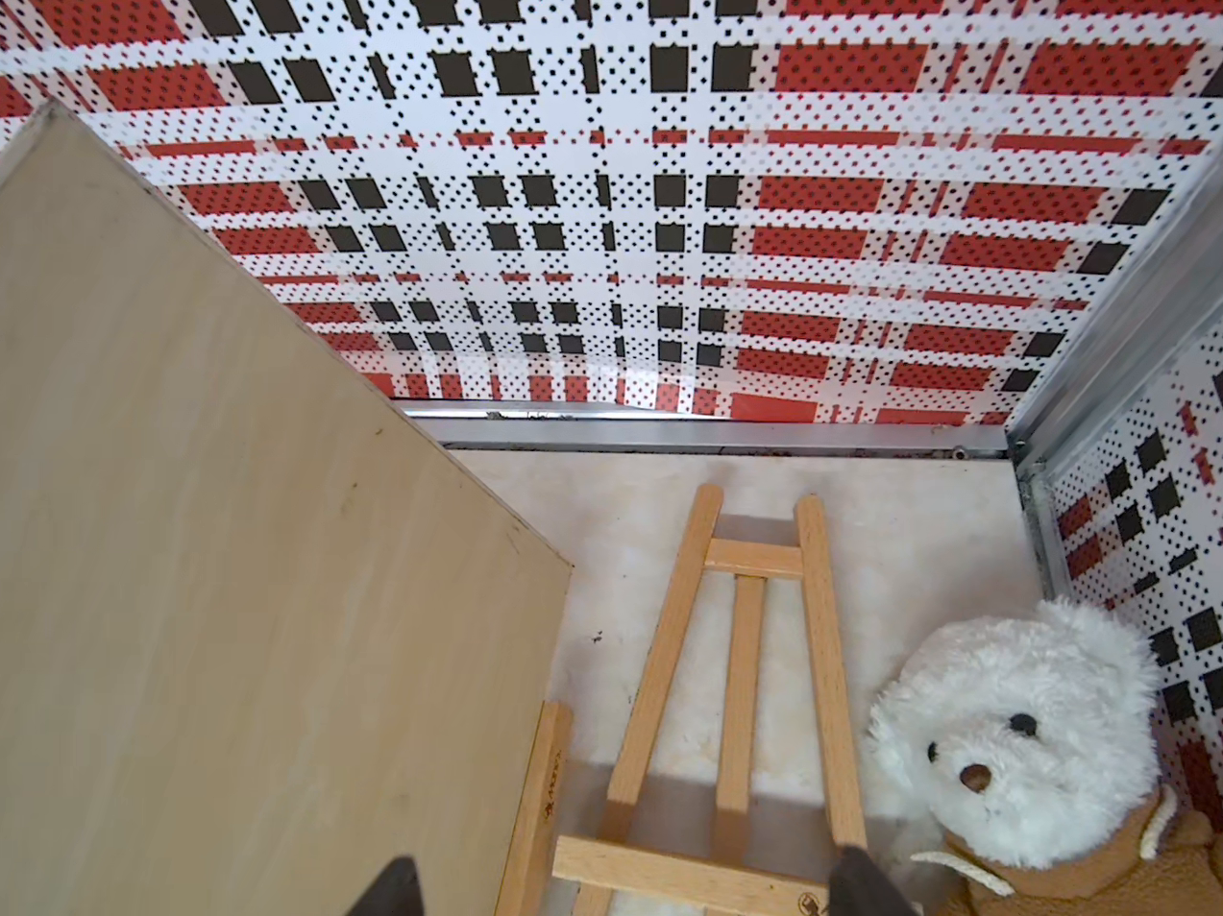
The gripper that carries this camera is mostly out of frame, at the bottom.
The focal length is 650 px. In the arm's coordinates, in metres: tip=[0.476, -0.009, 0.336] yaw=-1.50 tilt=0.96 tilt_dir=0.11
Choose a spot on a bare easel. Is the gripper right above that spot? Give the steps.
Bare easel: at (733, 724)
Going straight down, the gripper lands at: (643, 910)
Error right in the image ≈ 0.057 m
Error up in the image ≈ 0.097 m
Image right, in the arm's axes = (cos(yaw), sin(yaw)) = (cos(-1.50), sin(-1.50)) = (0.071, -0.997)
Image up, in the arm's axes = (-sin(yaw), cos(yaw)) = (0.997, 0.071)
Move = error right · image right + error up · image up = 0.057 · (0.071, -0.997) + 0.097 · (0.997, 0.071) = (0.101, -0.050) m
Target = tip + move = (0.476, -0.009) + (0.101, -0.050) = (0.577, -0.059) m
Distance to move = √(0.101² + (-0.050)²) = 0.113 m
Lined up (within 0.02 m)? 0.113 ≥ 0.02, so no
